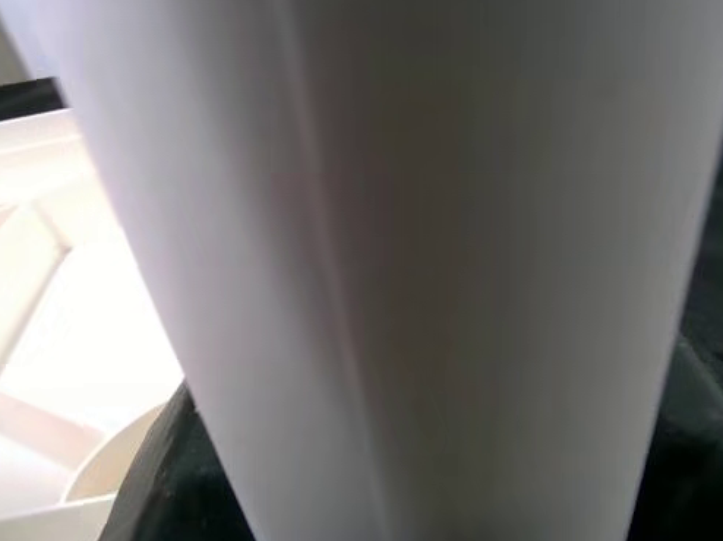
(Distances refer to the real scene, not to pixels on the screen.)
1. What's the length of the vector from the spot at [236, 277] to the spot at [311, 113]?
0.7 in
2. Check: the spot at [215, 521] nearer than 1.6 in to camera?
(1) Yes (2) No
2
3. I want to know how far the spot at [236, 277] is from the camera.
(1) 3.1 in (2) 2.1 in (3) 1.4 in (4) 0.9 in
2
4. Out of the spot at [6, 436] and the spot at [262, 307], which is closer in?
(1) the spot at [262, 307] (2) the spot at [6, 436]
1
